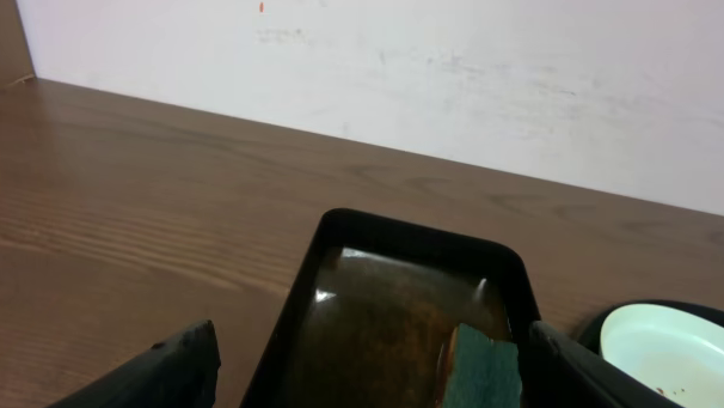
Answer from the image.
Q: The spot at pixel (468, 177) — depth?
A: 57.4 cm
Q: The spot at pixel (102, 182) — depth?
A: 41.1 cm
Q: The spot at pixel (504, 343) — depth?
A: 27.2 cm
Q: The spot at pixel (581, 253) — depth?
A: 45.1 cm
